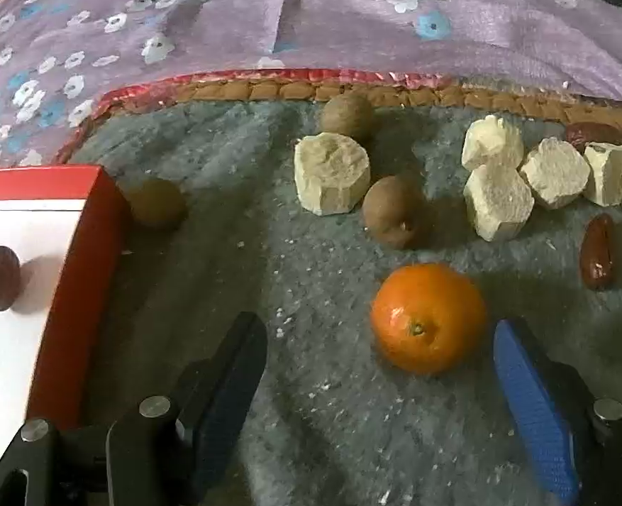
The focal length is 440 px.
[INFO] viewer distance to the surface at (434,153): 7.0 in.
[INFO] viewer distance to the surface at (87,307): 5.8 in.
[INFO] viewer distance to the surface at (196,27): 10.1 in.
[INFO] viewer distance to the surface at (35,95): 9.7 in.
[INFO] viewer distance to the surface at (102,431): 3.1 in.
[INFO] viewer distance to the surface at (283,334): 5.9 in.
